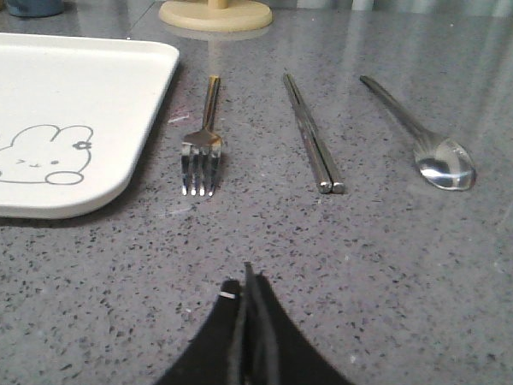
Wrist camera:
The left/right displacement of the spoon @ (x=430, y=145) relative to the tool tip is 0.122 meters to the right.
Along the gripper's pointing direction, the spoon @ (x=430, y=145) lies ahead of the fingertips by 0.177 meters.
Relative to the gripper, the fork @ (x=201, y=145) is on the left.
In this image, the depth of the tray @ (x=55, y=120) is roughly 0.296 meters.
According to the wrist camera, the tray @ (x=55, y=120) sits relative to the claw's center line at 0.016 meters up.
According to the wrist camera, the fork @ (x=201, y=145) sits relative to the claw's center line at 0.013 meters up.
In this image, the tray @ (x=55, y=120) sits on the gripper's left.
Depth-wise, along the approach, the fork @ (x=201, y=145) lies in front of the fingers by 0.136 meters.
